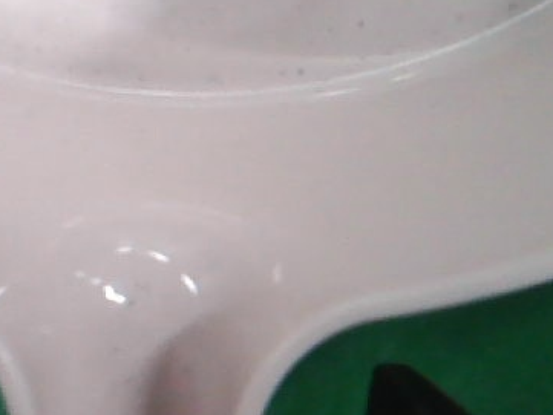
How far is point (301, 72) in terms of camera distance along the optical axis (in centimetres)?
14.6

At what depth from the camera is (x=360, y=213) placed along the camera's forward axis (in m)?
0.118

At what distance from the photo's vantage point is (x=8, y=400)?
0.127 metres

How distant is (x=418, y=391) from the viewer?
0.121 m

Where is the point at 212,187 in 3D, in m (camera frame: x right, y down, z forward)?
(-0.010, -0.003, 0.120)

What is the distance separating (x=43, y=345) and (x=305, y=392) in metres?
0.078

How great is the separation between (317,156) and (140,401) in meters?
0.047

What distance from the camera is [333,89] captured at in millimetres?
138

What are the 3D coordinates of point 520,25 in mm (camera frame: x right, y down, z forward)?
(44, -33, 148)

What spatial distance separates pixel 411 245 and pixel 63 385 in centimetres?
5.5

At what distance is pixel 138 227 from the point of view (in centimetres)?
11.7

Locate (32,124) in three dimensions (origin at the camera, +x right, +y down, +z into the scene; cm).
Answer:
(-3.9, -1.3, 12.0)

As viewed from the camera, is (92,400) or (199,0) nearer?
(92,400)

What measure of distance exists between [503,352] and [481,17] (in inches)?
2.80

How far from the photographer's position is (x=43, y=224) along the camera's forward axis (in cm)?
11.4

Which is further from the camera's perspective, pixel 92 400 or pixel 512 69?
pixel 512 69

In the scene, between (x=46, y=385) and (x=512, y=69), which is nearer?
(x=46, y=385)

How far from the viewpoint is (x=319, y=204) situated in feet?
0.392

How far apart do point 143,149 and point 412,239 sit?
0.044m

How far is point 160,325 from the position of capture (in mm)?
110

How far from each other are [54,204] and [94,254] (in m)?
0.010
